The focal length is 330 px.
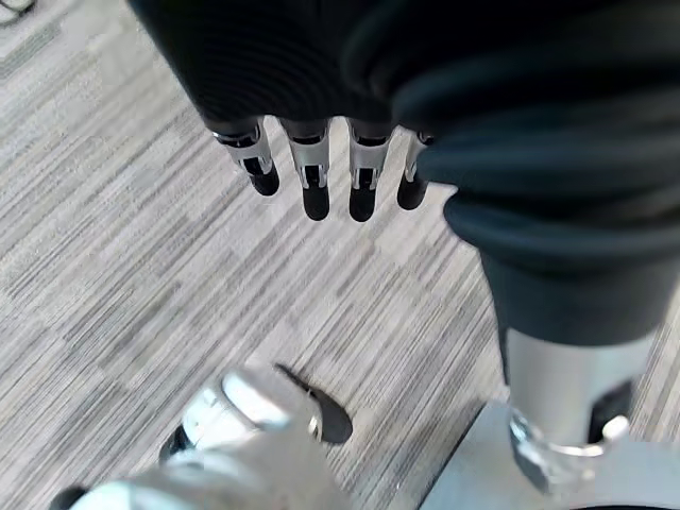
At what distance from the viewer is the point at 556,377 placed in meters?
0.105

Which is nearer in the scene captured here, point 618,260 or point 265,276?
point 618,260

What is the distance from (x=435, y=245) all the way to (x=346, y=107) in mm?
578

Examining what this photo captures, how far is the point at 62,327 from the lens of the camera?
0.517m

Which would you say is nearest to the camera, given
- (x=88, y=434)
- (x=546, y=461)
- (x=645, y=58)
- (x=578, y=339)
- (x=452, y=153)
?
(x=645, y=58)

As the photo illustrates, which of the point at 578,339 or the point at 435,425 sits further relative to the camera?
the point at 435,425

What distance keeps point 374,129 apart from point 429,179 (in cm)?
4.7

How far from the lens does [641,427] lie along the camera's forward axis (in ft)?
2.240

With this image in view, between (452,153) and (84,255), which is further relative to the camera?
(84,255)

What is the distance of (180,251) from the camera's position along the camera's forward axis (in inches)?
22.07

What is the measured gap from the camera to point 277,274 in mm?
580

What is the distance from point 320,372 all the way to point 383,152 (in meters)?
0.482

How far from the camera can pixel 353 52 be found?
0.207 ft

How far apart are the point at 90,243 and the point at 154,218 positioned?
10.4cm

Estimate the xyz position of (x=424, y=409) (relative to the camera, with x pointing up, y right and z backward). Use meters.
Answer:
(-0.237, 0.138, -0.593)

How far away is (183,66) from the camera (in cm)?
7.4

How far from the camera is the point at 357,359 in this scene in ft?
1.907

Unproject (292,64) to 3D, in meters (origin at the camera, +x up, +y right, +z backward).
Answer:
(0.046, -0.012, -0.071)

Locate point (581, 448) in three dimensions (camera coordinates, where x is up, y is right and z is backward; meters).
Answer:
(-0.066, 0.089, -0.127)

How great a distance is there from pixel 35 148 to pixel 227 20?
69.9 cm

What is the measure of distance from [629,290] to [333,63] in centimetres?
8.5

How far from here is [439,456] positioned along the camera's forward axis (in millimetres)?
585

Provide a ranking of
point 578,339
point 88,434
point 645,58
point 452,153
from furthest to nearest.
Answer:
point 88,434, point 578,339, point 452,153, point 645,58
